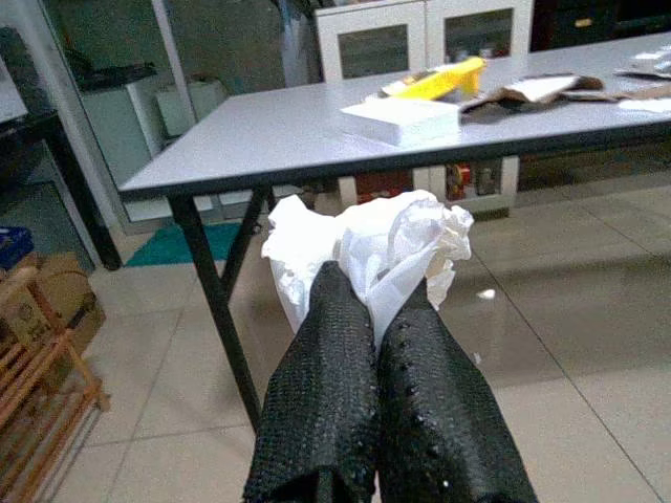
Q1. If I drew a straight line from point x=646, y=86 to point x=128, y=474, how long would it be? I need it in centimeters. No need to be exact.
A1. 126 centimeters

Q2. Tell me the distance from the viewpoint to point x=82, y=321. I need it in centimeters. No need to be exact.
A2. 139 centimeters

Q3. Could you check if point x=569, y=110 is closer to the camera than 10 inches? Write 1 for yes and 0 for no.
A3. 0

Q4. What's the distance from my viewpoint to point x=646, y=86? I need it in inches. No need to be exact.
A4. 25 inches

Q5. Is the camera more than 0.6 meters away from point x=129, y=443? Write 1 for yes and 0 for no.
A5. 1

